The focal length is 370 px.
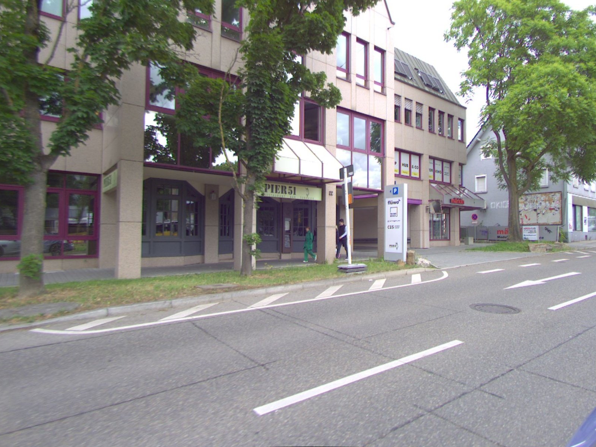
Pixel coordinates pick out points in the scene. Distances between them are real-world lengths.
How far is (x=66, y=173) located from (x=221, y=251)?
6.22 meters

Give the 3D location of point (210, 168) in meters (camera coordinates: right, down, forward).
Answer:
(-2.86, -1.75, 12.31)

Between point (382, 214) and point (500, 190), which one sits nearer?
point (382, 214)

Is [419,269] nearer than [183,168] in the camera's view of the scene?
Yes

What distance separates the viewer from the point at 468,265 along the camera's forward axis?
1270 cm

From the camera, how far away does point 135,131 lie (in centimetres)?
1083

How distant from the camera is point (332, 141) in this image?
1522 cm

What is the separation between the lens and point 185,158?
1181 centimetres

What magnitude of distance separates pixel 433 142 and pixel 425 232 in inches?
236

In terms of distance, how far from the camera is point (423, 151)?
2425 centimetres

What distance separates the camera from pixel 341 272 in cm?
986

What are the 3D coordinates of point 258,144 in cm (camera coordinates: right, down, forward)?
(-104, -202, 989)

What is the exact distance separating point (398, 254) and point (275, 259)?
534 cm

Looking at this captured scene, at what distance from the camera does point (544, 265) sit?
12.7m

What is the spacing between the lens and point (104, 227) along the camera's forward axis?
520 inches

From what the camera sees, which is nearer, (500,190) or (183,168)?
(183,168)

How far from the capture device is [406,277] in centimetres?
1006

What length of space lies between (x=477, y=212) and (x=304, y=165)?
25.8 metres

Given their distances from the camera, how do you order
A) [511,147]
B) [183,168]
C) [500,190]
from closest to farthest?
[183,168], [511,147], [500,190]

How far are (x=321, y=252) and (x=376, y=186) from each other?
167 inches

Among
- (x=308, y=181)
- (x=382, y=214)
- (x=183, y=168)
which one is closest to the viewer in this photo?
(x=183, y=168)

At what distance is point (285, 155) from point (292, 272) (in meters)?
4.07

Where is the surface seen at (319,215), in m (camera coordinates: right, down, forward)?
(0.88, -0.34, 15.28)
